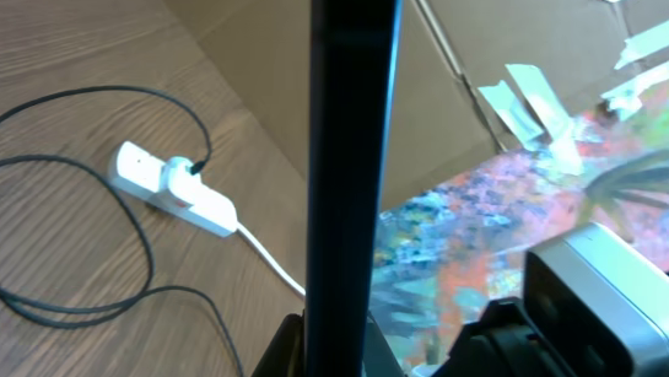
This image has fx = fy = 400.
Input: Is the spot at pixel (377,334) nearer to the point the photo was taken from than the spot at pixel (438,177)? Answer in JSON.
Output: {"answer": true}
Input: Ranking the spot at pixel (487,4) and the spot at pixel (501,259) by distance from the camera, which comes out farther? Answer in JSON.
Output: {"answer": "spot at pixel (501,259)"}
Input: How much distance separates the camera from the spot at pixel (210,299) in inches? Answer in JSON.
Output: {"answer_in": 20.6}
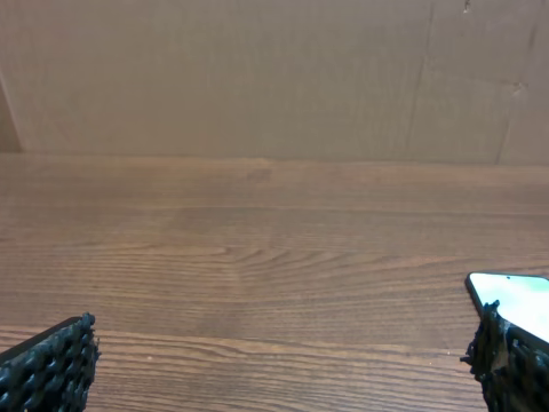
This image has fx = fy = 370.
Input: Is the spot at pixel (97,214) nearer to the point the photo was taken from than the spot at pixel (280,145)? Answer in JSON.
Output: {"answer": true}
Input: Ranking the spot at pixel (444,364) and the spot at pixel (534,232) by distance from the camera, which comes out farther? Answer in JSON.
Output: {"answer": "spot at pixel (534,232)"}
Input: How much distance separates the camera from the spot at pixel (371,346) in inches? Answer in JSON.
Output: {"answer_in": 11.6}
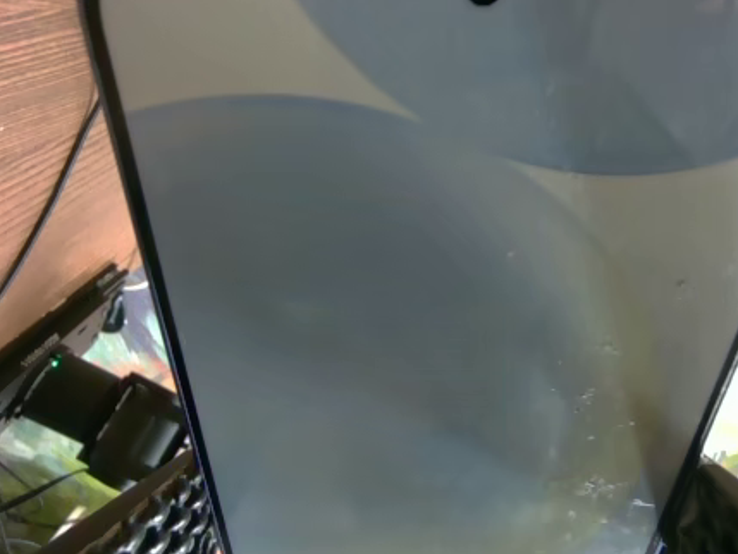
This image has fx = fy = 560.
Input: Is the spot at pixel (683,418) nearer to the point the photo was taken from than the spot at pixel (79,389)? Answer in JSON.
Output: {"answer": true}
Input: Ranking the spot at pixel (539,355) and the spot at pixel (28,135) by distance from the camera, which comes out farther? Answer in JSON.
Output: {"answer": "spot at pixel (28,135)"}
Input: How much distance separates the camera from the spot at pixel (21,202) in inches? Answer in JSON.
Output: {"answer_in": 15.1}
